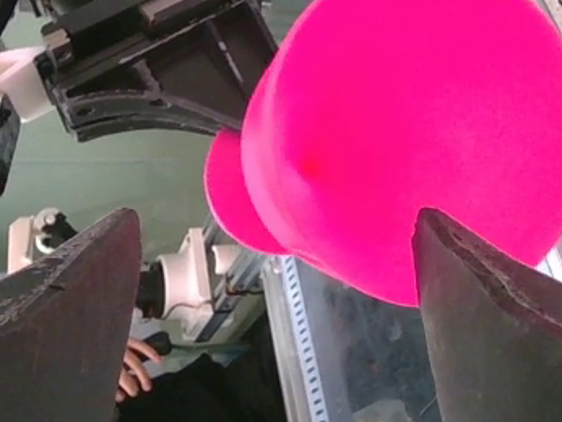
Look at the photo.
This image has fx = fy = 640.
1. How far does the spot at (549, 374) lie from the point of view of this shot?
Roughly 0.077 m
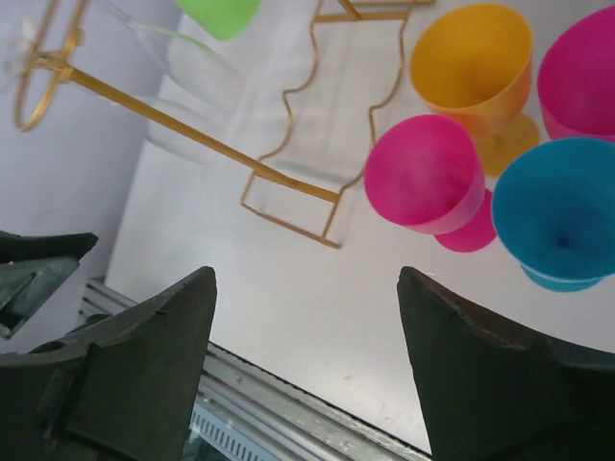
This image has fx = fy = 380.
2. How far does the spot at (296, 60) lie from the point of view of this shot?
Roughly 0.595 m
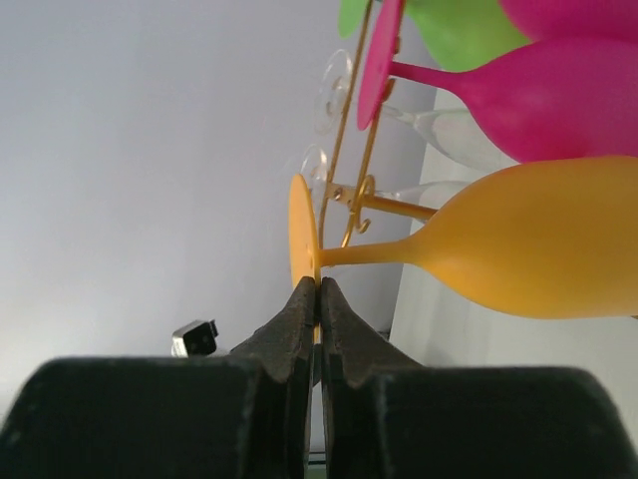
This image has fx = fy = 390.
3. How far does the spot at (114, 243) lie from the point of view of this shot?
Roughly 0.720 m
